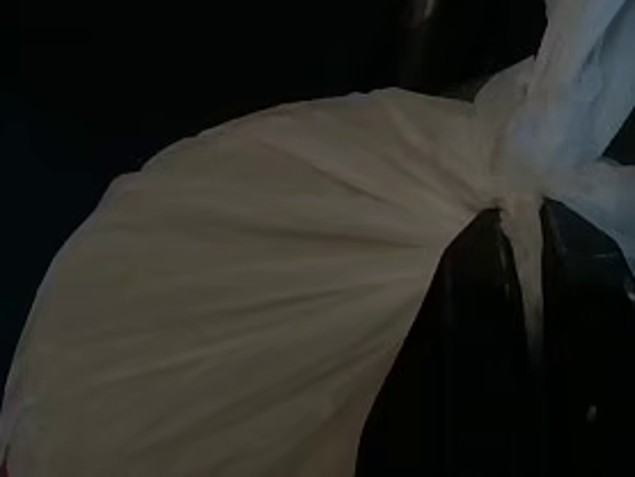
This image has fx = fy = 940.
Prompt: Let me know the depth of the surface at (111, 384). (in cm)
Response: I'd say 12.9 centimetres.

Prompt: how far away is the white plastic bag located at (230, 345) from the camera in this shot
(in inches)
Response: Close to 4.9 inches.

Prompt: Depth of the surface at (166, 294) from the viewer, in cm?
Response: I'd estimate 13.0 centimetres.

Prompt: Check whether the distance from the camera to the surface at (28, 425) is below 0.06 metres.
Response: nope

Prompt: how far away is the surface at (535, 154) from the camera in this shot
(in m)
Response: Somewhere near 0.111 metres.

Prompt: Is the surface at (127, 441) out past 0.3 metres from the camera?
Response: nope

